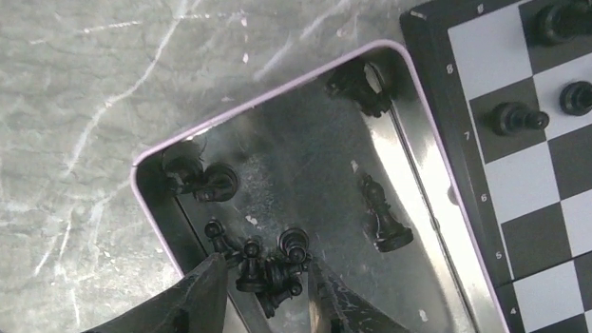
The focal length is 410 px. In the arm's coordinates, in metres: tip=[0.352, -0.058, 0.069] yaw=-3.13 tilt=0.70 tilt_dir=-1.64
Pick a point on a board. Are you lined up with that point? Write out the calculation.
Board: pixel (574, 189)
Where the gripper would land, going straight down: (264, 223)
Error right in the image ≈ 0.153 m
Error up in the image ≈ 0.019 m
Image right, in the arm's axes = (cos(yaw), sin(yaw)) = (cos(-3.13), sin(-3.13)) = (-1.000, -0.012)
Image up, in the arm's axes = (-sin(yaw), cos(yaw)) = (0.012, -1.000)
Move = error right * image right + error up * image up = 0.153 * (-1.000, -0.012) + 0.019 * (0.012, -1.000) = (-0.153, -0.021) m
Goal = tip + move = (0.352, -0.058) + (-0.153, -0.021) = (0.199, -0.079) m
Distance to move = sqrt((-0.153)^2 + (-0.021)^2) = 0.154 m
Lined up (within 0.02 m)? 0.154 >= 0.02, so no
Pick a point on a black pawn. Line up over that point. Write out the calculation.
Black pawn: pixel (582, 97)
Where the gripper would land, going straight down: (264, 223)
Error right in the image ≈ 0.144 m
Error up in the image ≈ 0.063 m
Image right, in the arm's axes = (cos(yaw), sin(yaw)) = (cos(-3.13), sin(-3.13)) = (-1.000, -0.012)
Image up, in the arm's axes = (-sin(yaw), cos(yaw)) = (0.012, -1.000)
Move = error right * image right + error up * image up = 0.144 * (-1.000, -0.012) + 0.063 * (0.012, -1.000) = (-0.143, -0.065) m
Goal = tip + move = (0.352, -0.058) + (-0.143, -0.065) = (0.209, -0.123) m
Distance to move = sqrt((-0.143)^2 + (-0.065)^2) = 0.157 m
Lined up before the move (within 0.02 m)? 0.157 >= 0.02, so no
